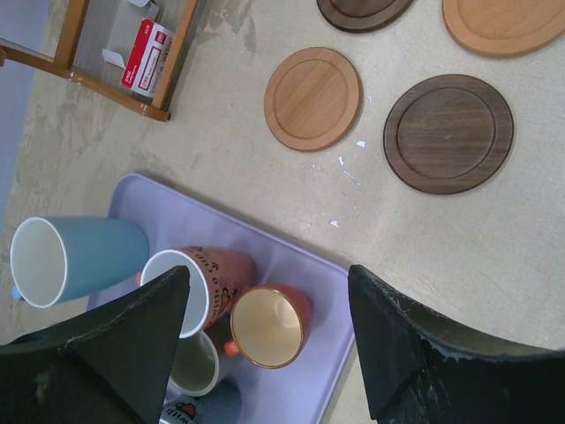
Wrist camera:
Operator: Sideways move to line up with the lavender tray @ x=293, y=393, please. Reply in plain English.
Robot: Roughly 0.6 in to the right.
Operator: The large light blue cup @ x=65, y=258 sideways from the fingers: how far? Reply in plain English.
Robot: 7.0 in to the left, approximately.
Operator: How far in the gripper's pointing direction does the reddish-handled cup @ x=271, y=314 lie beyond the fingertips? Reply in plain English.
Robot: About 2.5 in along the axis.
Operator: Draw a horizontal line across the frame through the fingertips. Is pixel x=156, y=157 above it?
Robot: Yes.
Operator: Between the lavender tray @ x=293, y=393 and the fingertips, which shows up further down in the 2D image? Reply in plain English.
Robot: In the 2D image, the lavender tray @ x=293, y=393 appears further down.
